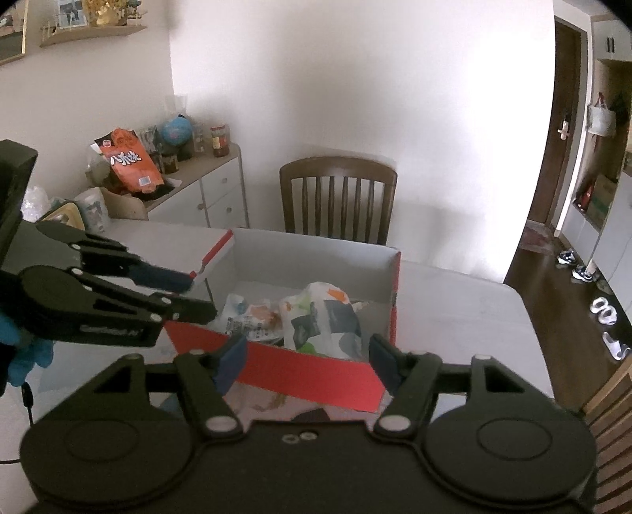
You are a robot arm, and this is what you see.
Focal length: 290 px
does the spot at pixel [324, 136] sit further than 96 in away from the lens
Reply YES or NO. NO
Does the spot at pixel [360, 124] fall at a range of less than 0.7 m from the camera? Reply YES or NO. NO
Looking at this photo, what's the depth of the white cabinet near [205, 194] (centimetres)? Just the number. 104.1
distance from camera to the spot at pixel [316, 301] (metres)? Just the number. 0.347
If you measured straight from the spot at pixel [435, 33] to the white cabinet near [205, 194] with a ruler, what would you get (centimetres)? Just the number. 104.5
